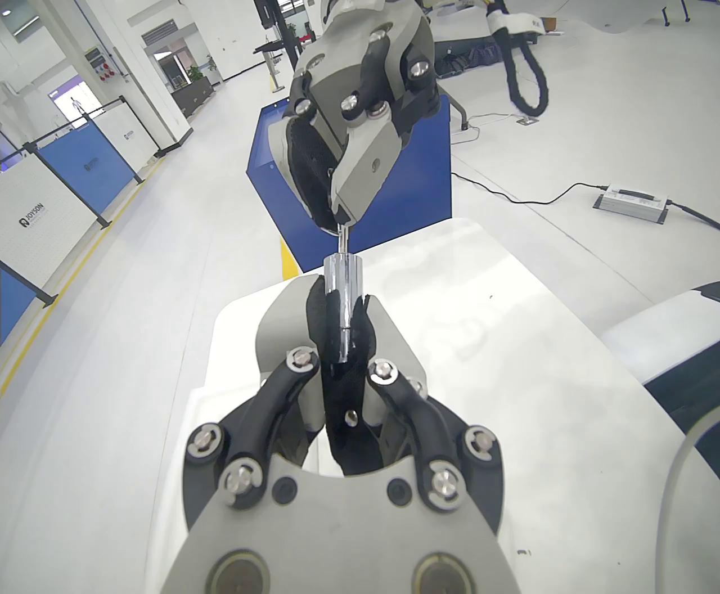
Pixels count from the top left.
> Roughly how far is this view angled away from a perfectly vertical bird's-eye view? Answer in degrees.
around 43°
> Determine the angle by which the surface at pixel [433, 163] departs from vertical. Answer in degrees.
around 3°
